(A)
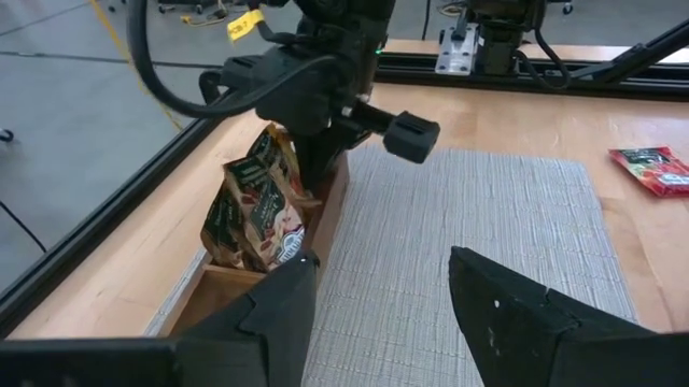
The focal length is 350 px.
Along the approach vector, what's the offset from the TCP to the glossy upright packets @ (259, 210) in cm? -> 12.6
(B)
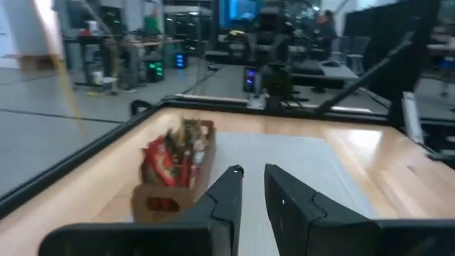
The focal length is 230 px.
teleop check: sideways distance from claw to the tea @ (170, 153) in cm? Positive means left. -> 9.2
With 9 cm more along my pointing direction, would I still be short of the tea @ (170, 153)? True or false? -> True.
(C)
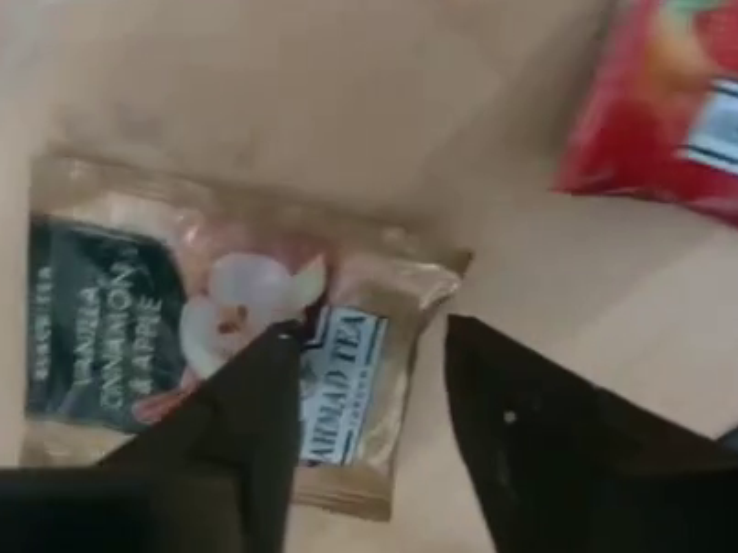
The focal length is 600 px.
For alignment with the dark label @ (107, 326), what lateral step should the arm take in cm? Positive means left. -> 5.1
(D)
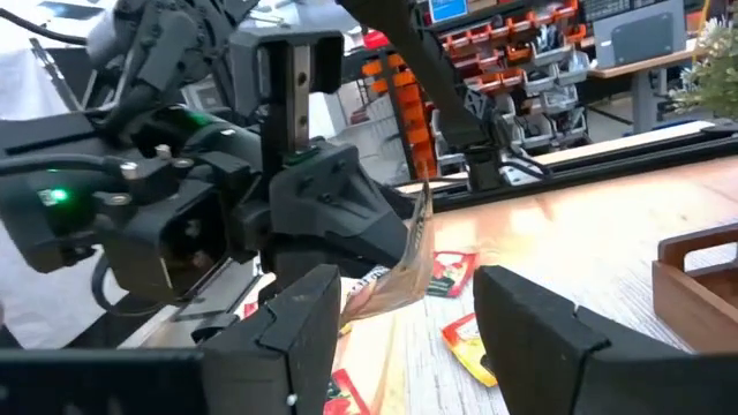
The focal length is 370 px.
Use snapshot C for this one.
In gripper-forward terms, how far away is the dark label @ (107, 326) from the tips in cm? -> 0.8
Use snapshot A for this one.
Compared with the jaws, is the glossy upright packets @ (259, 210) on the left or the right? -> left
